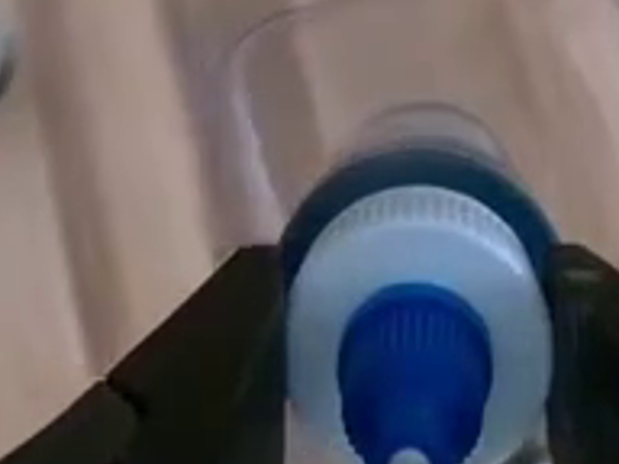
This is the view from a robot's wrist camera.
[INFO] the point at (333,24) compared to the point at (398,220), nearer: the point at (398,220)
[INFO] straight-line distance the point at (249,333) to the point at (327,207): 2.2 cm
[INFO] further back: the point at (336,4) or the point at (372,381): the point at (336,4)
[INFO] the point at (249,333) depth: 8.5 cm
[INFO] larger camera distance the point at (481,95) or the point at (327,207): the point at (481,95)
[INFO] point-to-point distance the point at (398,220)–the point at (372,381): 1.5 cm
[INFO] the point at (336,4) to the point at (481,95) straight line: 5.7 cm
